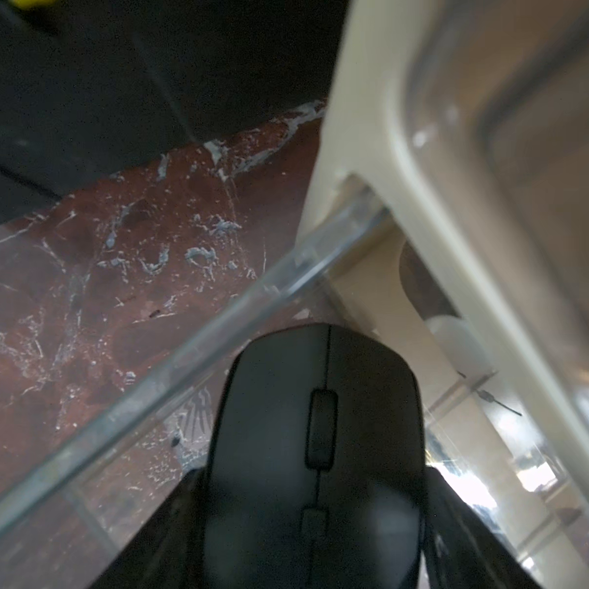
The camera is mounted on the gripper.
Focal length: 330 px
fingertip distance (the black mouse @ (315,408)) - 24 mm
